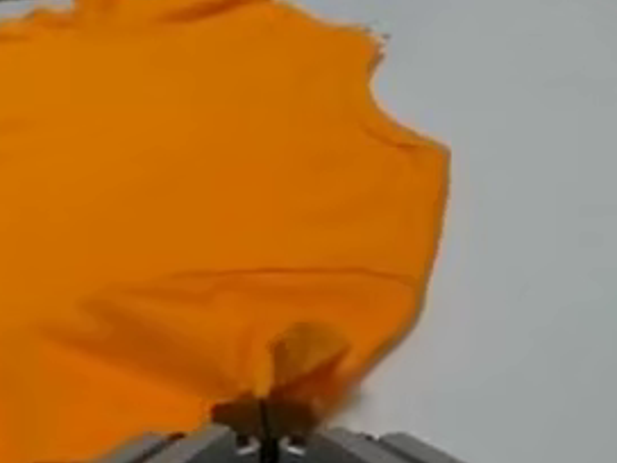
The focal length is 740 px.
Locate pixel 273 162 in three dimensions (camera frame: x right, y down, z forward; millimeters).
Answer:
(-19, -35, 383)

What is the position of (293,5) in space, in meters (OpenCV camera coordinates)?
(-0.013, -0.173, 0.574)

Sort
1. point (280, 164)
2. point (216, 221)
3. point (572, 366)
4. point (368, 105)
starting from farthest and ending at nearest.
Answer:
point (368, 105), point (280, 164), point (216, 221), point (572, 366)

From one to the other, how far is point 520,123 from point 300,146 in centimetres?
12.3

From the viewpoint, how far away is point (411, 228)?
33.2 centimetres

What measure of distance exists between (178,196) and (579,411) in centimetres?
19.9

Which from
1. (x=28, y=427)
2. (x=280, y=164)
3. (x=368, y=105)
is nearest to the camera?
(x=28, y=427)

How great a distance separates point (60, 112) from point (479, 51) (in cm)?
27.7

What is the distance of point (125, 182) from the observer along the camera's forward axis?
36.7 cm

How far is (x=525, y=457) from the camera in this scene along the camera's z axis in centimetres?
23.4

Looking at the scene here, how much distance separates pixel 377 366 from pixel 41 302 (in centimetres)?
13.3

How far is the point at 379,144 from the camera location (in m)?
0.396

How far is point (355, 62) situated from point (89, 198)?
0.688ft

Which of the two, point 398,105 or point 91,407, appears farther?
point 398,105

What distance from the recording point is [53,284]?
11.71 inches

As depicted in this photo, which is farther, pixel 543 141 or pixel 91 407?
pixel 543 141

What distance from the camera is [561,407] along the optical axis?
9.87 inches

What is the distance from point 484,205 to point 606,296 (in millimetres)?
74

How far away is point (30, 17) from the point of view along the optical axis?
0.566 meters

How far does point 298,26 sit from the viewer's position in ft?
1.776

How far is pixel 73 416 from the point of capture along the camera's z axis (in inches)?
9.67

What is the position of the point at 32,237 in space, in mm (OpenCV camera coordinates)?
(-126, 3, 327)

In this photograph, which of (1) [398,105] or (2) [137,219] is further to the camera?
(1) [398,105]
